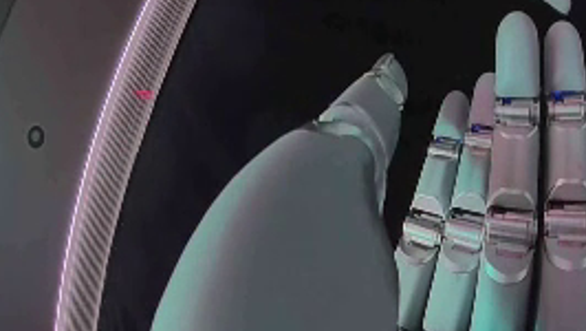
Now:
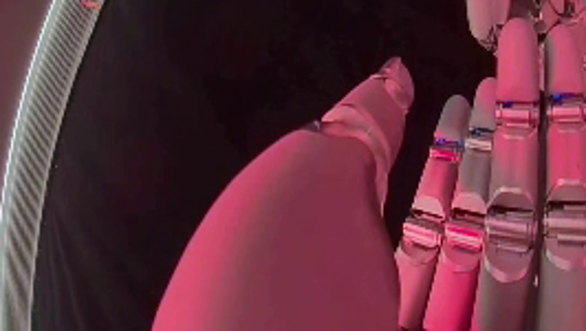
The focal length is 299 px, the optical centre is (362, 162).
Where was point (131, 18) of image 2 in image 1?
[183, 107]
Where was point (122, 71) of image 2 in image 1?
[177, 160]
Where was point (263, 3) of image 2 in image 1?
[316, 89]
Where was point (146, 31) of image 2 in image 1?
[200, 121]
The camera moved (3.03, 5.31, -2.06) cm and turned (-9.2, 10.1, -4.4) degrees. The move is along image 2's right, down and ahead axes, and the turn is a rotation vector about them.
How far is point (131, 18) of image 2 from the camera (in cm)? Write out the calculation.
Same point in image 1: (183, 107)
Lens distortion: too large to triangulate
Depth ≈ 90.3 cm
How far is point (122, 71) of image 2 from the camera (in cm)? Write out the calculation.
Same point in image 1: (177, 160)
Lens distortion: too large to triangulate
Depth ≈ 87.5 cm
